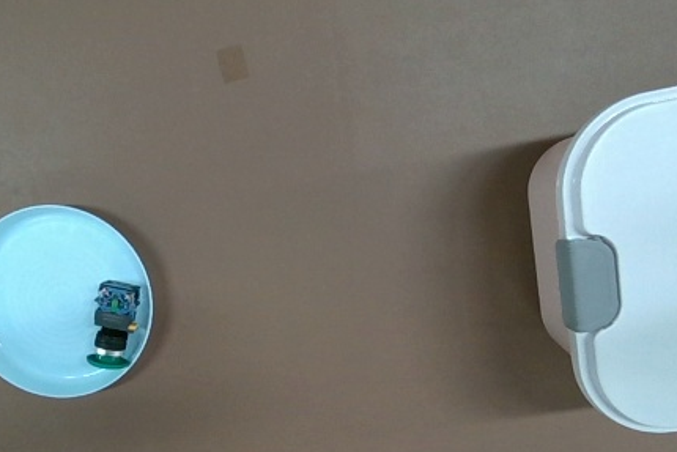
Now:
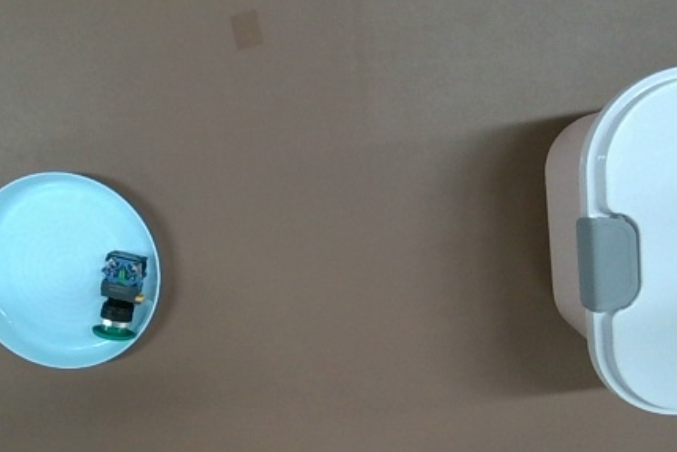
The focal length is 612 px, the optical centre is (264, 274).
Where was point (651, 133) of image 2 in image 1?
[623, 156]
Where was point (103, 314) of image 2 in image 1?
[97, 343]
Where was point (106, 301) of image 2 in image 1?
[100, 330]
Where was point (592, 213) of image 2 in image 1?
[570, 235]
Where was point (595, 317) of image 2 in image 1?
[578, 337]
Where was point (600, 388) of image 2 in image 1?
[589, 406]
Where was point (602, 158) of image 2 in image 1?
[577, 181]
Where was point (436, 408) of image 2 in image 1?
[430, 430]
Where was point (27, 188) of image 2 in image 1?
[21, 221]
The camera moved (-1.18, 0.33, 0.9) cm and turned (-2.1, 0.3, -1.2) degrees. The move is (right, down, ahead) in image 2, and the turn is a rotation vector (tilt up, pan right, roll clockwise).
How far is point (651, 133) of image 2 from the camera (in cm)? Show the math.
Same point in image 1: (623, 156)
Lens distortion: small
Without the rotation = (623, 156) rotated by (2.1, -0.3, 1.2) degrees = (624, 141)
Shift in x = 624 - 651 = -27 px
Pixels from centre = 624 - 264 = 360 px
Depth = (focal length * move right - pixels from centre * move ahead) / shift = (612 * (-1.18) - 360 * 0.9) / (-27) = (-722.16 - 324) / (-27) = -1046.16 / (-27) = 38.7 cm
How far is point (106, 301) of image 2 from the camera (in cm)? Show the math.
Same point in image 1: (100, 330)
Lens distortion: small
Without the rotation = (100, 330) rotated by (2.1, -0.3, 1.2) degrees = (96, 304)
Shift in x = 96 - 106 = -10 px
Pixels from centre = 96 - 264 = -168 px
Depth = (focal length * move right - pixels from centre * move ahead) / shift = (612 * (-1.18) - (-168) * 0.9) / (-10) = (-722.16 - (-151.2)) / (-10) = -570.96 / (-10) = 57.1 cm
